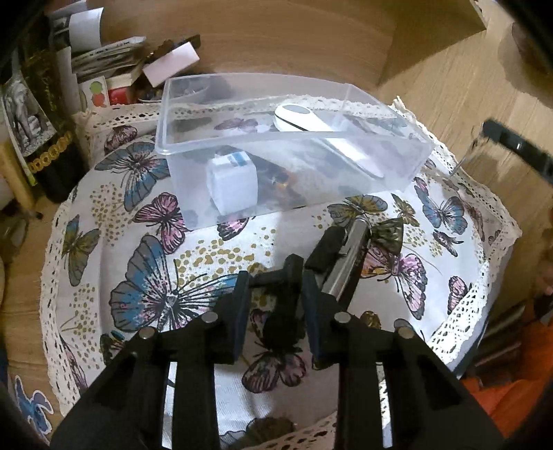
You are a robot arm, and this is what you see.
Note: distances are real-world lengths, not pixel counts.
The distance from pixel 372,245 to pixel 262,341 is 118 mm.
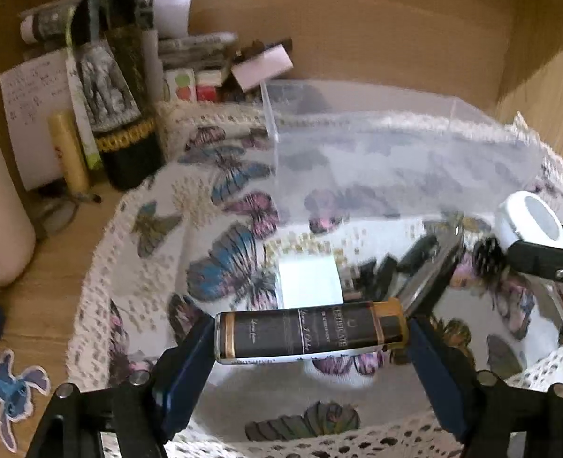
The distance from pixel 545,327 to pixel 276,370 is 191 mm.
